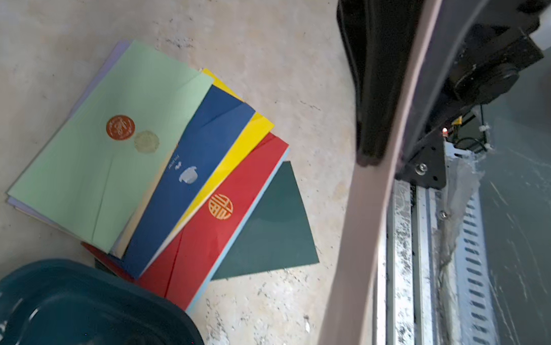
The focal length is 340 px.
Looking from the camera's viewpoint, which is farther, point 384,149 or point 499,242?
point 499,242

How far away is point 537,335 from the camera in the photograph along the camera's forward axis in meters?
0.412

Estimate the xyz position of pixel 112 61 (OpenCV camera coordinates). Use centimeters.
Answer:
(-19.8, -12.6, 38.0)

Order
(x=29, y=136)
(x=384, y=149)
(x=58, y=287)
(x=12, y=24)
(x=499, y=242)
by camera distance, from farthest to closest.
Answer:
1. (x=499, y=242)
2. (x=12, y=24)
3. (x=29, y=136)
4. (x=58, y=287)
5. (x=384, y=149)

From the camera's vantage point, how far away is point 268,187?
38.0 cm

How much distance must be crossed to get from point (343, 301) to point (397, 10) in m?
0.074

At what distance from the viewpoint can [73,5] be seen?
39.5 centimetres

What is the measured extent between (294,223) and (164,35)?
277 mm

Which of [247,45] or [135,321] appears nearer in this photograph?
[135,321]

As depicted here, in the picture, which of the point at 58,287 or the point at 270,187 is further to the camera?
the point at 270,187

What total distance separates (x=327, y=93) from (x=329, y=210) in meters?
0.156

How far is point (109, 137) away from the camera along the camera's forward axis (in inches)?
13.05

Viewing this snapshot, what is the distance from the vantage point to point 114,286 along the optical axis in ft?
0.775

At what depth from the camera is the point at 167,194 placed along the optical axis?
0.328 metres

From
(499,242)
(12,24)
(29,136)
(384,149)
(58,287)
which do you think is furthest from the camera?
(499,242)

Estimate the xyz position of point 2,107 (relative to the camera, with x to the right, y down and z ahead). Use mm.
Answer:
(-290, -65, 311)

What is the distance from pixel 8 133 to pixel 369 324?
0.410m

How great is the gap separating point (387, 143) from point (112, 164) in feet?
0.967

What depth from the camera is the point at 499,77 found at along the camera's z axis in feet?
1.224

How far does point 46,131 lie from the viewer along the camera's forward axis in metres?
0.319

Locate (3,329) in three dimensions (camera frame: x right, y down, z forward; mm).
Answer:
(-202, 110, 217)

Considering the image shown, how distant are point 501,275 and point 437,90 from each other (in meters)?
0.405

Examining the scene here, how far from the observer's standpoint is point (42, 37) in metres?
0.361
